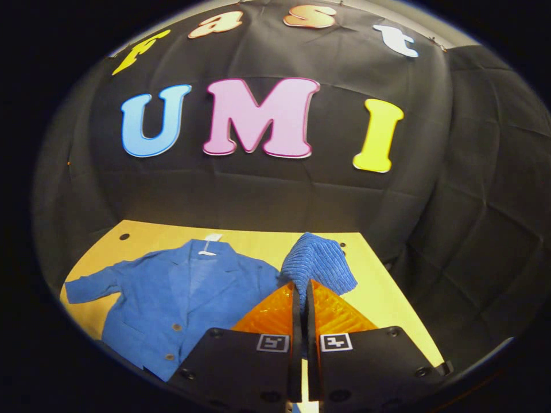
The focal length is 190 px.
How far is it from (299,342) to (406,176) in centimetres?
74.1

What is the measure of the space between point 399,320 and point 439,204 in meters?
0.592

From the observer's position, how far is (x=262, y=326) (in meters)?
0.076

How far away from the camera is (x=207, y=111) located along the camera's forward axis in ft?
1.627

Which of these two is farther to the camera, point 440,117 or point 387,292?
point 440,117

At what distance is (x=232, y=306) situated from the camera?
0.337 meters

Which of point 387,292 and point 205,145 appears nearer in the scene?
point 387,292

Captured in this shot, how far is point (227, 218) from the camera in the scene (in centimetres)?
69.9

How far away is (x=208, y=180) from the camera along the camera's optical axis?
622 millimetres

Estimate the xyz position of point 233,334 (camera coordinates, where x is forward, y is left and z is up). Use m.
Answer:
(0.062, 0.021, -0.064)

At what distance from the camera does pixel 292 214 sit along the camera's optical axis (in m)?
0.681

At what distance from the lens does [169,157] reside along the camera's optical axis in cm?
57.4

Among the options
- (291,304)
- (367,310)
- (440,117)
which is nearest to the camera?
(291,304)

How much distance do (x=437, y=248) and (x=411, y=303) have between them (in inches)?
13.64

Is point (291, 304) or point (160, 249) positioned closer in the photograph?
point (291, 304)

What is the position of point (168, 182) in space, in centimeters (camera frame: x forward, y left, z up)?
(62.3, 41.8, 10.8)

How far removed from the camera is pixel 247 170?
23.54 inches

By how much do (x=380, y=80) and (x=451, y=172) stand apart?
0.501 meters

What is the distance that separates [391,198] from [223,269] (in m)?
0.667

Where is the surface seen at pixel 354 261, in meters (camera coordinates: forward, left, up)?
(0.511, -0.243, -0.194)

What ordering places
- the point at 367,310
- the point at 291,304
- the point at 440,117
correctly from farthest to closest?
the point at 440,117 > the point at 367,310 > the point at 291,304

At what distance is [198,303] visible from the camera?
338mm

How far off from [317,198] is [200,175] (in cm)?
42.9
